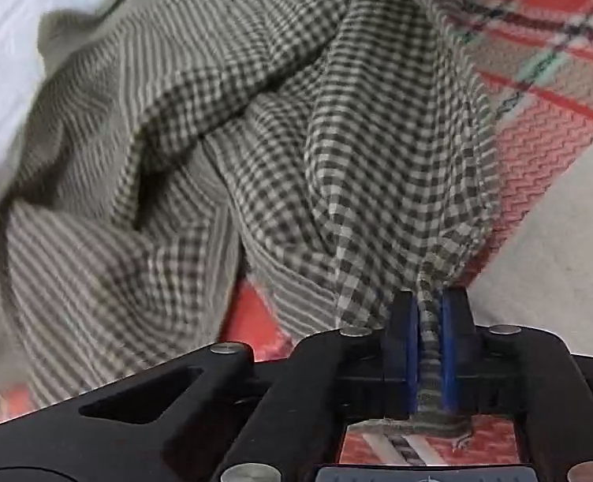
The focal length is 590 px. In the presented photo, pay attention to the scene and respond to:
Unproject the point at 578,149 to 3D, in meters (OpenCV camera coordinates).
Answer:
(0.095, -0.030, 0.181)

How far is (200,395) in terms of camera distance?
3.44 inches

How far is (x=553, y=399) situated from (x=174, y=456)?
53 mm

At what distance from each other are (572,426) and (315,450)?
0.033 m

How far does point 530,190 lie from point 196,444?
14.8 centimetres

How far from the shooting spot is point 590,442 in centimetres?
6.4

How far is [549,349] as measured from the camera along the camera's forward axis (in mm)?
92

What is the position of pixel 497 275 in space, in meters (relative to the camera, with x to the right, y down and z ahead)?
(0.063, 0.012, 0.177)

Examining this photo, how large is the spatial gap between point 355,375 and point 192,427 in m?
0.029

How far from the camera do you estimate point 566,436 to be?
0.217 ft

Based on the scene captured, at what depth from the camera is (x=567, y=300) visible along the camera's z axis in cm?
15.7

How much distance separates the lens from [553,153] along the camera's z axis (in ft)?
0.612

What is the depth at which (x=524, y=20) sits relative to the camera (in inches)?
9.13

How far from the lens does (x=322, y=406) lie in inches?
3.25

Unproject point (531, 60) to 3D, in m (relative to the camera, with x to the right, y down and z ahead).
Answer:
(0.095, -0.073, 0.217)

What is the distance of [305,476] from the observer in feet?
0.225
